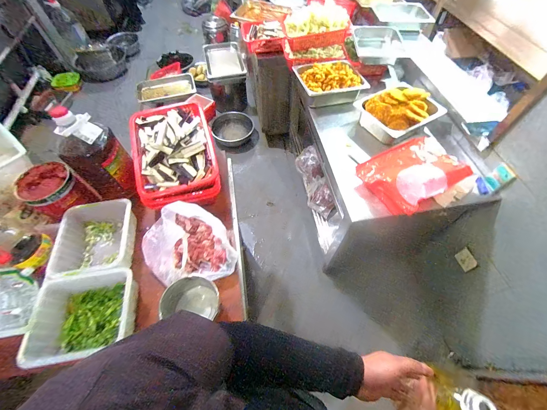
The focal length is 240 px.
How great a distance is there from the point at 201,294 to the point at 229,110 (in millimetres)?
2074

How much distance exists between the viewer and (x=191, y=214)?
2.416 ft

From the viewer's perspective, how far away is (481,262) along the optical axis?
3.610 feet

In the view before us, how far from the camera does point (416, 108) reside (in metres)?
1.058

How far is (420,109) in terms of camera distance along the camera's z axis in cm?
108.3

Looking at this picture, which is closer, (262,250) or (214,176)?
(214,176)

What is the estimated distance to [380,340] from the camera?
4.874 ft

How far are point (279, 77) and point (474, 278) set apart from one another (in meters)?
1.690

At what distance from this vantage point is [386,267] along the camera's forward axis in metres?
1.516

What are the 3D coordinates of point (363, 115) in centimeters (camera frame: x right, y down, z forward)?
(42.2, -41.9, 113.3)

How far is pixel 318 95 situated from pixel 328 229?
0.813 meters

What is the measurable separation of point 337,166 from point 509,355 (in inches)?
42.08

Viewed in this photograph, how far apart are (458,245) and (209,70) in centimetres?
224.3

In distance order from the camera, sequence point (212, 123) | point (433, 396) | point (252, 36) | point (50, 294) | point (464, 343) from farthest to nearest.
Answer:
point (212, 123)
point (252, 36)
point (464, 343)
point (50, 294)
point (433, 396)

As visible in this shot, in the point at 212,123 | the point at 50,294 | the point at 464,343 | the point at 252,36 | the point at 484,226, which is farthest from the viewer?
the point at 212,123

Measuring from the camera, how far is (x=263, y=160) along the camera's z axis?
2151 millimetres

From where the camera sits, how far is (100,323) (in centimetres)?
67.0

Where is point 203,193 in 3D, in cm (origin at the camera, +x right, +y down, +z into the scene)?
(-23.2, -3.9, 80.6)

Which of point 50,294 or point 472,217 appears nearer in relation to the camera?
point 50,294

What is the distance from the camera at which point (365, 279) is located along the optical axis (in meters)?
1.584

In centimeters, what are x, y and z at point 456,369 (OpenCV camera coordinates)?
(89.9, 81.2, 119.2)

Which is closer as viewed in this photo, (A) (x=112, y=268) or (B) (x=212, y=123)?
(A) (x=112, y=268)

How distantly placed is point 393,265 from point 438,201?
27.47 inches
